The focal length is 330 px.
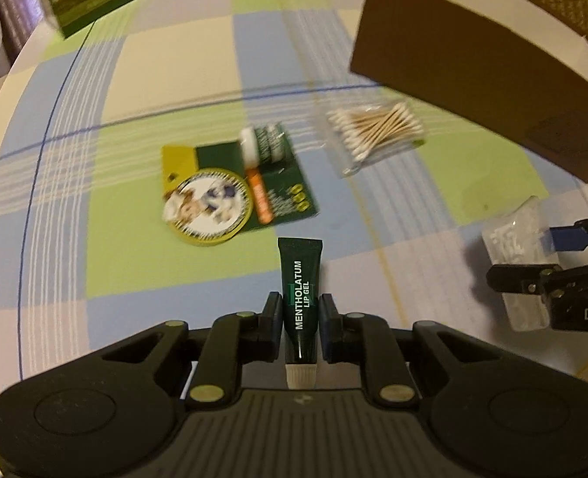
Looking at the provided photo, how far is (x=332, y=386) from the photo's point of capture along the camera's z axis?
0.612 ft

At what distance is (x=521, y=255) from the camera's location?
18.0 centimetres

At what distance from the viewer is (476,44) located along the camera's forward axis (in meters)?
0.222

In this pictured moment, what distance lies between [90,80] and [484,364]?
0.419 meters

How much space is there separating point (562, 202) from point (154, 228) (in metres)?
0.406

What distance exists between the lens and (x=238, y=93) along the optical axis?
0.954 ft

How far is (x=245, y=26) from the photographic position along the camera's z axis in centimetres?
34.1

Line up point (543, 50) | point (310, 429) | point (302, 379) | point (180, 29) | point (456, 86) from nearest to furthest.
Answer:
point (310, 429) < point (302, 379) < point (543, 50) < point (456, 86) < point (180, 29)

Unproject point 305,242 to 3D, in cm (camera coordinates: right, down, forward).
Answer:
(0.6, 0.2, 17.7)

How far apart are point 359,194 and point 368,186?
12 millimetres

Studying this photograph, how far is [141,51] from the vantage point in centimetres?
31.3

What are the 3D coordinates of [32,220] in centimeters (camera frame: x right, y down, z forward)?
(-23.3, -1.3, 22.1)

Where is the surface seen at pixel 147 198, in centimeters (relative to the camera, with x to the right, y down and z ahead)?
(-11.7, -3.1, 23.8)

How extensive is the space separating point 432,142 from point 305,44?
0.615ft

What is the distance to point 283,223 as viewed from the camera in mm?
237

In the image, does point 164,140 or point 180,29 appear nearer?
point 164,140

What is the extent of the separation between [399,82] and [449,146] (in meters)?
0.087

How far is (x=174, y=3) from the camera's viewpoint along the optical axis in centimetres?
36.4

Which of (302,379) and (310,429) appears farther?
(302,379)

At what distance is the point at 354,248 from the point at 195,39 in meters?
0.308

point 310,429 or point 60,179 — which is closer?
point 310,429

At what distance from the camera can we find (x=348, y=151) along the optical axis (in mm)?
267

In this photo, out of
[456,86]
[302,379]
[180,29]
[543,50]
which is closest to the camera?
[302,379]
